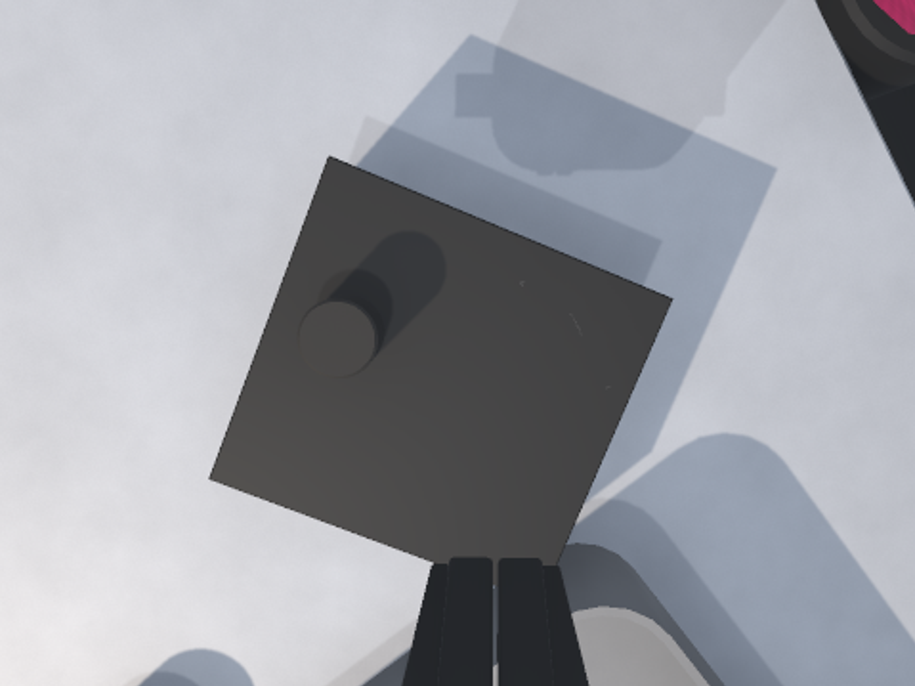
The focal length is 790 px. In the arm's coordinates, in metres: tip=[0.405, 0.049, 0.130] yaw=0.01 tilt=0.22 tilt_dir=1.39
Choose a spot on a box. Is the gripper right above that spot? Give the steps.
Box: pixel (446, 385)
Spot straight below the gripper: (474, 391)
Gap right in the picture ~ -0.010 m
Gap up in the picture ~ 0.002 m
Picture right, in the arm's axes = (cos(yaw), sin(yaw)) = (cos(0.01), sin(0.01)) = (1.000, 0.010)
Picture up, in the arm's axes = (-sin(yaw), cos(yaw)) = (-0.010, 1.000)
Move = gap right * picture right + gap up * picture up = -0.010 * (1.000, 0.010) + 0.002 * (-0.010, 1.000) = (-0.010, 0.002) m
New position = tip + move = (0.405, 0.049) + (-0.010, 0.002) = (0.395, 0.051) m
Distance to move = sqrt((-0.010)**2 + 0.002**2) = 0.010 m
Lined up (within 0.02 m)? 0.010 < 0.02, so yes
